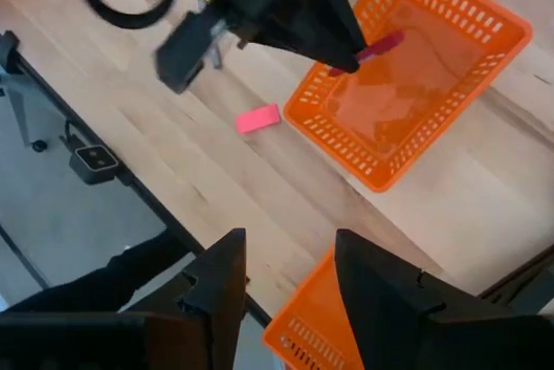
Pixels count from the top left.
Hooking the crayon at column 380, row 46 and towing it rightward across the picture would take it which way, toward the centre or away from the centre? Away from the centre
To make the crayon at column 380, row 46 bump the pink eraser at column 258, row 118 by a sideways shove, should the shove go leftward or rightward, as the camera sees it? Leftward
